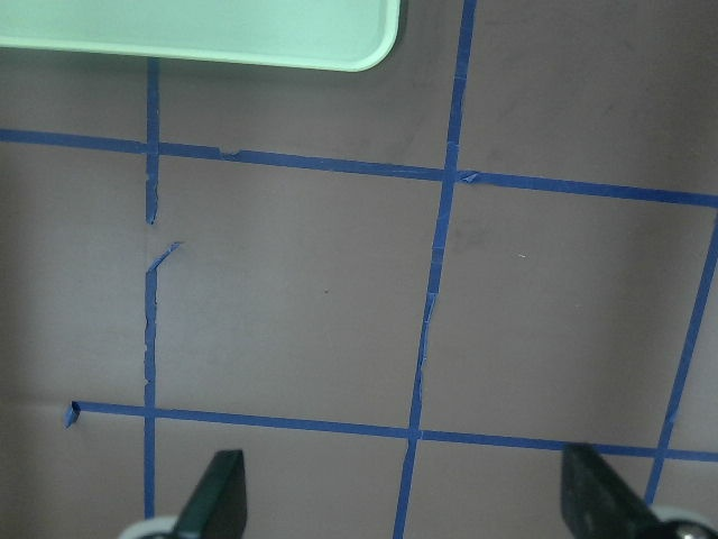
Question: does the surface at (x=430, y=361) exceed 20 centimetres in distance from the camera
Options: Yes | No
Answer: Yes

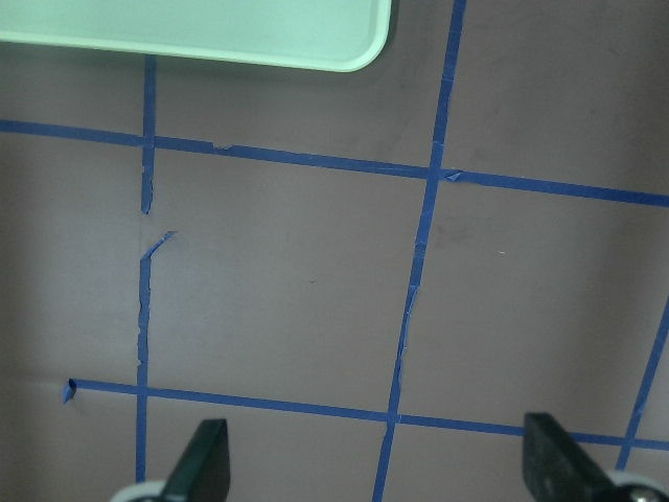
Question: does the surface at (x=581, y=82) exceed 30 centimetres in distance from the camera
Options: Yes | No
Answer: Yes

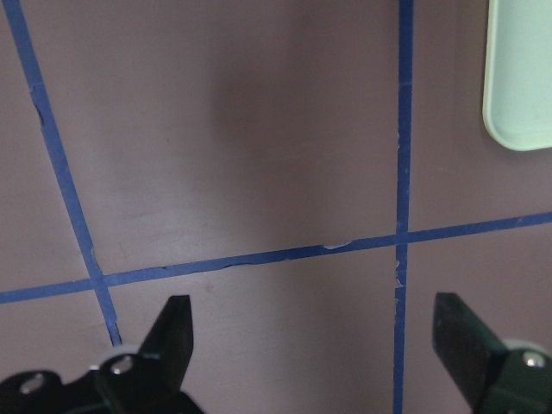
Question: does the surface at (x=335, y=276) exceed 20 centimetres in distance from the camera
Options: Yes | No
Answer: Yes

